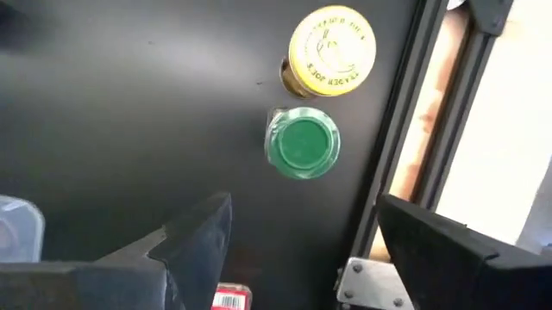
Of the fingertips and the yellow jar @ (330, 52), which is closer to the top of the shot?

the yellow jar @ (330, 52)

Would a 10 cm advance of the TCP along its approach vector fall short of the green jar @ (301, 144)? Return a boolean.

false

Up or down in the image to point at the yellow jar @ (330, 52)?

up

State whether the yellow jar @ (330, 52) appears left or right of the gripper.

right

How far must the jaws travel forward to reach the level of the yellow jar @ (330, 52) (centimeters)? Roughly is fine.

~8 cm

